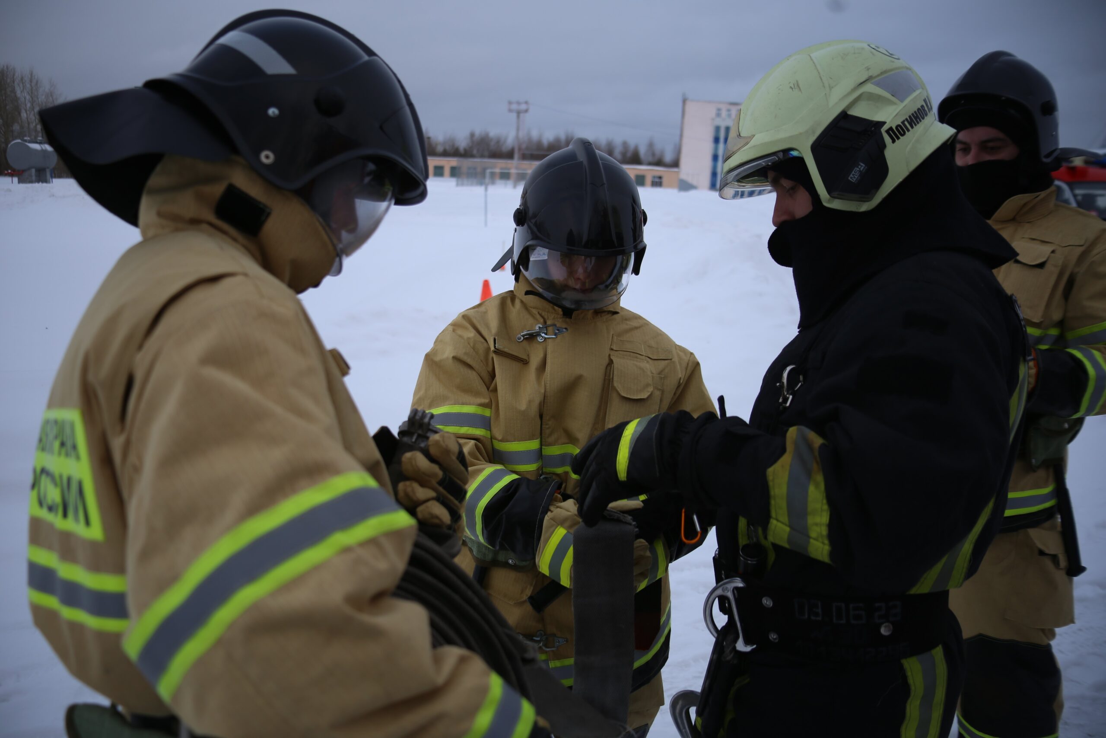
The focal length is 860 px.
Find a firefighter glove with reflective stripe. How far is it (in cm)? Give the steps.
Location: (629, 461)
Opposite edges: (580, 497), (692, 417)
Apparent size = √((692 - 580)² + (497 - 417)²) = 138 px
Physical size ≈ 18.5 cm
Depth = focal length · physical size / apparent size = 860 · 18.5 / 138 = 115.3 cm
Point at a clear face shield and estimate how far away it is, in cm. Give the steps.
Location: (350, 204)
Opposite edges: (331, 276), (362, 159)
Apparent size = √((362 - 331)² + (276 - 159)²) = 121 px
Physical size ≈ 13.9 cm
Depth = focal length · physical size / apparent size = 860 · 13.9 / 121 = 98.8 cm
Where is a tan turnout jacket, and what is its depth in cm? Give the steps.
Location: (545, 440)
Opposite edges: (522, 278), (632, 726)
Apparent size = √((632 - 522)² + (726 - 278)²) = 461 px
Physical size ≈ 81.2 cm
Depth = focal length · physical size / apparent size = 860 · 81.2 / 461 = 151.5 cm
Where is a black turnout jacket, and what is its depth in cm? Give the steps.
Location: (877, 402)
Opposite edges: (814, 591), (947, 153)
Apparent size = √((947 - 814)² + (591 - 153)²) = 458 px
Physical size ≈ 53.7 cm
Depth = focal length · physical size / apparent size = 860 · 53.7 / 458 = 100.8 cm
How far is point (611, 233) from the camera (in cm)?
158.8
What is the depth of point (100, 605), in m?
0.748
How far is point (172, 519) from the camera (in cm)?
67.5
